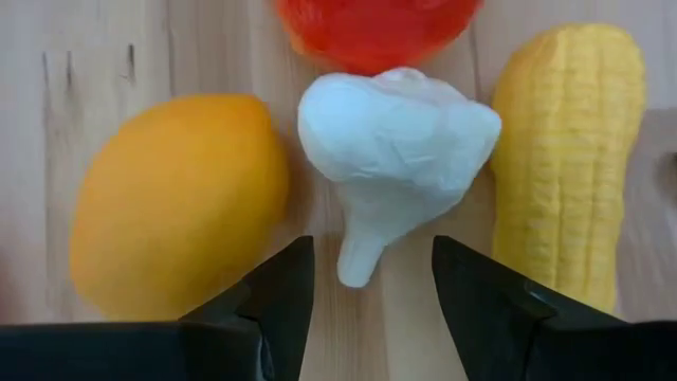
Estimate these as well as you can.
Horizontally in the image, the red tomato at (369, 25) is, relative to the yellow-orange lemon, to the right.
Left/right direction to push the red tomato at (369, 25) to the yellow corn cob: right.
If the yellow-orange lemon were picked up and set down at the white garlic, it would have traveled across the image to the right.
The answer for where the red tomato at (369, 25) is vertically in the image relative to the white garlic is up.
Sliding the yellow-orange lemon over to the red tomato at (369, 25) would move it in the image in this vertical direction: up.
